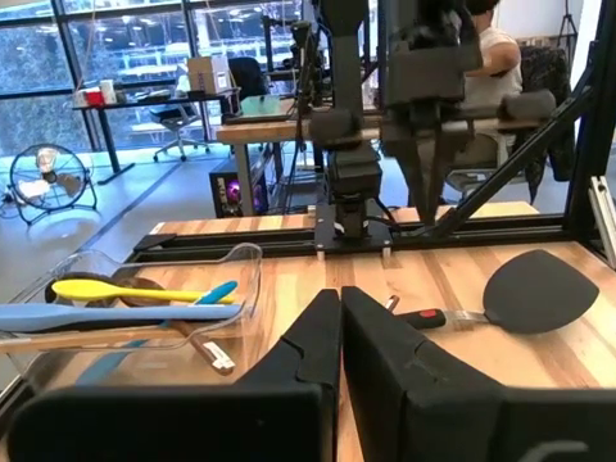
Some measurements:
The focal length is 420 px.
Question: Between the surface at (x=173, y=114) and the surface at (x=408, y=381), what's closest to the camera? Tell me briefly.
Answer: The surface at (x=408, y=381) is closest.

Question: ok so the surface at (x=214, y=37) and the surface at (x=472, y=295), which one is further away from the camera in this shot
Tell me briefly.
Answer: The surface at (x=214, y=37) is deeper.

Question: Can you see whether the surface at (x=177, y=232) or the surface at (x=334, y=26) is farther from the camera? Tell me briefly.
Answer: The surface at (x=177, y=232), I'd say.

